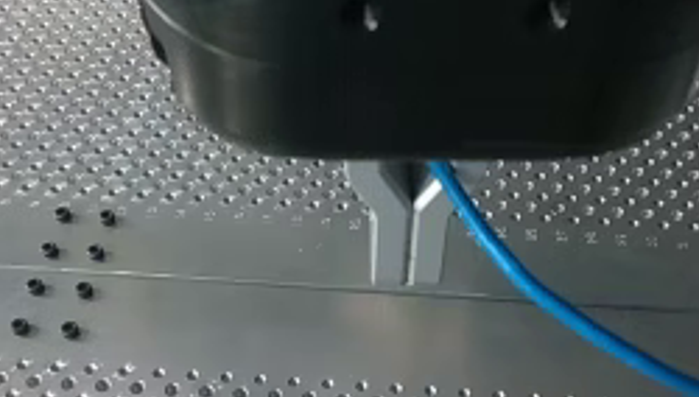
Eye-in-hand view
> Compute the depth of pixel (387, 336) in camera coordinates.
516mm
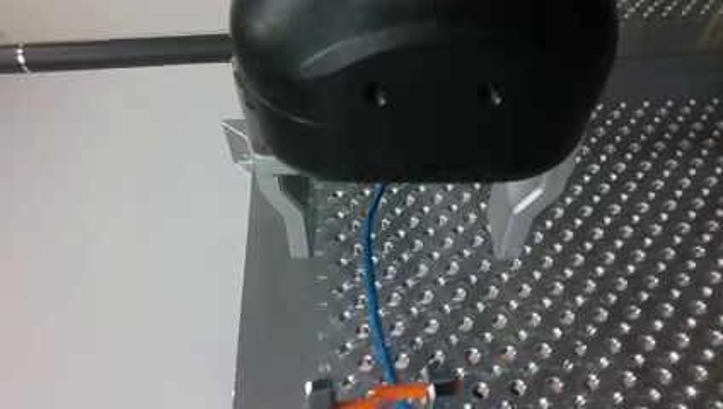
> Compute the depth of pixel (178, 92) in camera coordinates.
484mm
